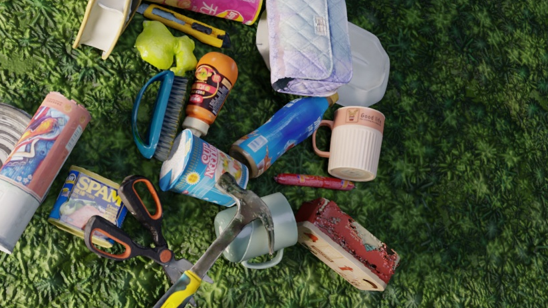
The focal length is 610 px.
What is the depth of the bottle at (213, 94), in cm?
95.6
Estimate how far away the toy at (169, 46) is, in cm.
96.5
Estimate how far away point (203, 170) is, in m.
0.865
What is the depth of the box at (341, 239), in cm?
96.5
